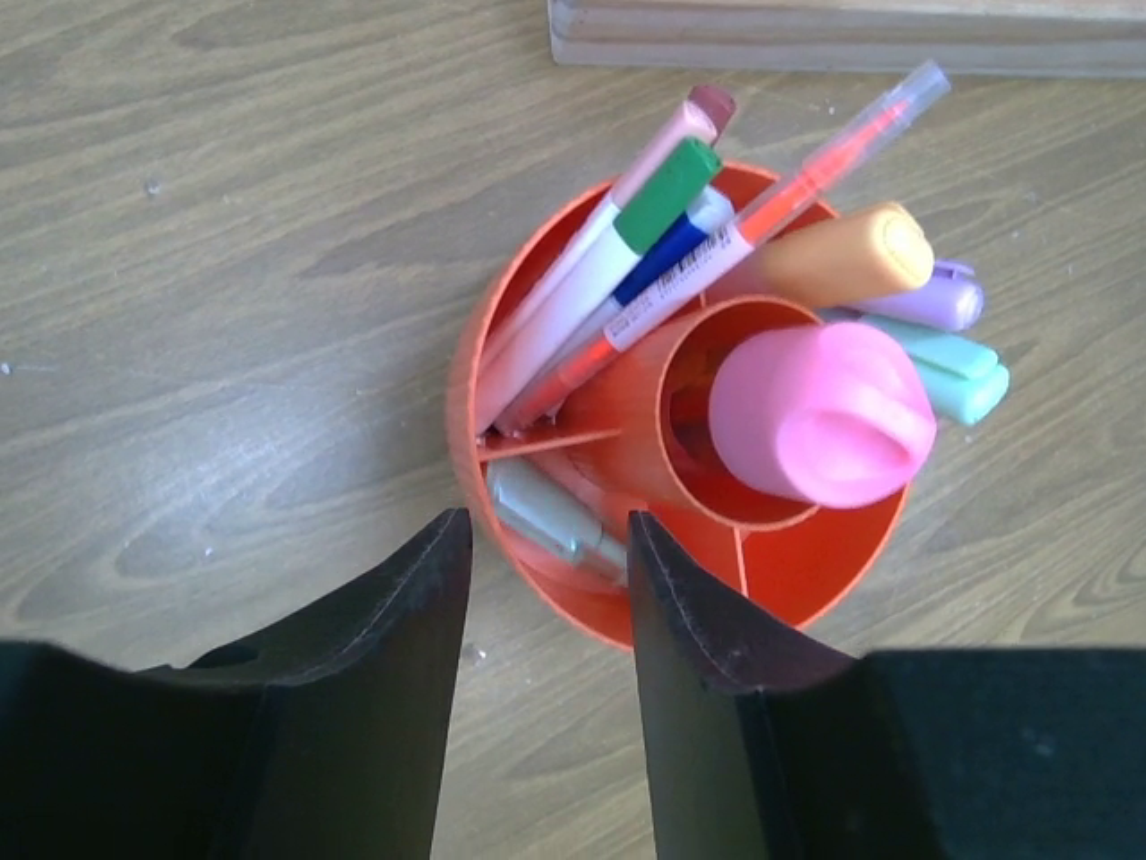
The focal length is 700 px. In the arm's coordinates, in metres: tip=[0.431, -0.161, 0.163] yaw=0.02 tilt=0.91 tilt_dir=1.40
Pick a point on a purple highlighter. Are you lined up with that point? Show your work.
Purple highlighter: at (949, 303)
Spot straight below the gripper: (499, 498)
Gap right in the picture: about 0.117 m
Gap up in the picture: about 0.056 m
Picture right, in the arm's axes = (cos(yaw), sin(yaw)) = (cos(0.02), sin(0.02)) = (1.000, 0.020)
Picture up, in the arm's axes = (-sin(yaw), cos(yaw)) = (-0.020, 1.000)
Move = gap right * picture right + gap up * picture up = 0.117 * (1.000, 0.020) + 0.056 * (-0.020, 1.000) = (0.116, 0.058) m
Target = tip + move = (0.431, -0.161) + (0.116, 0.058) = (0.547, -0.103) m
Length of the move = sqrt(0.116^2 + 0.058^2) = 0.130 m
Lined up (within 0.02 m)? 0.130 >= 0.02, so no
